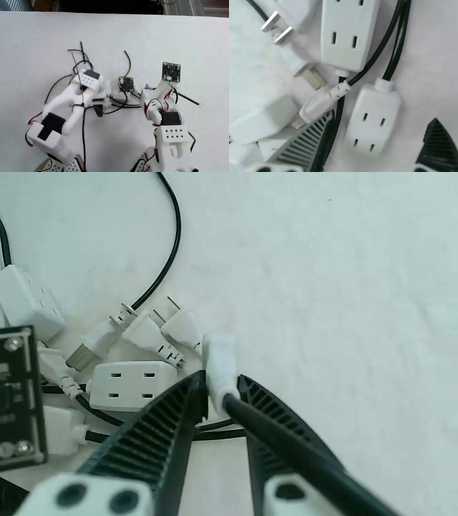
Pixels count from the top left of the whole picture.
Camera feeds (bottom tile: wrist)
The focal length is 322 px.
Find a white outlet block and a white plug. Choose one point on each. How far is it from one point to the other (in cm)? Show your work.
White outlet block: at (132, 384), depth ~ 18.6 cm
White plug: at (218, 354), depth ~ 12.9 cm
Difference across the image ~ 5.6 cm
Depth difference = 18.6 - 12.9 = 5.7 cm
Distance = sqrt(difference across the image**2 + depth difference**2) = sqrt(5.6**2 + 5.7**2) = 8.0 cm
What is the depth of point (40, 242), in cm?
24.7
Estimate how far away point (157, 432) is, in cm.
9.5
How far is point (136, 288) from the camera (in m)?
0.225
